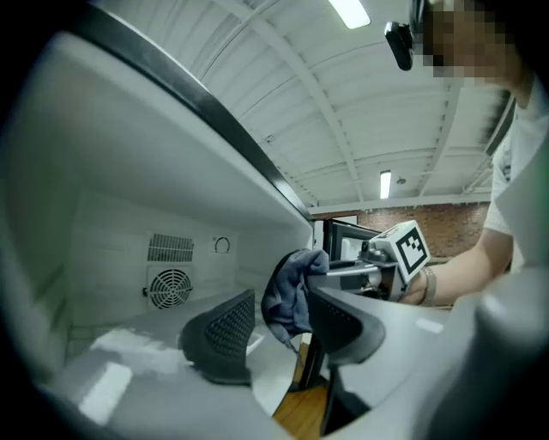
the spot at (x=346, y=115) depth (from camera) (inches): 52.1
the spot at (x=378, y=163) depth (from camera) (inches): 80.5
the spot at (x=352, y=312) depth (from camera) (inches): 2.4
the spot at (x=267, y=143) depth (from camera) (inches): 82.4
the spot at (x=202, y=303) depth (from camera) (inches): 2.8
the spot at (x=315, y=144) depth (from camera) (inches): 79.3
